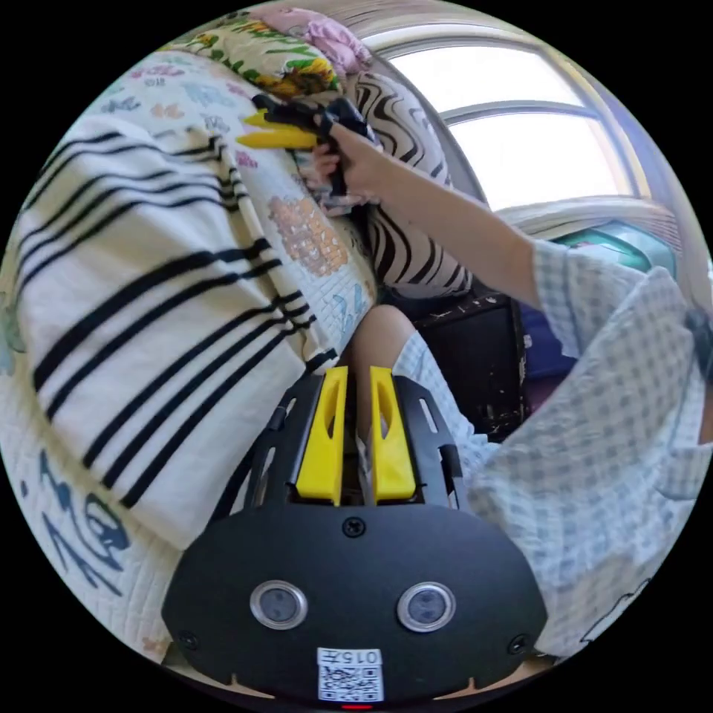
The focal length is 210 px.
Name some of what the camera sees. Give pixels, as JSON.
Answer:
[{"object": "zebra-patterned cushion", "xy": [405, 223]}, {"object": "bright window", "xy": [520, 126]}, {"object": "quilt", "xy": [312, 244]}, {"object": "pale checked shirt", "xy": [594, 416]}]

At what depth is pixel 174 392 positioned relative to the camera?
2.23 inches
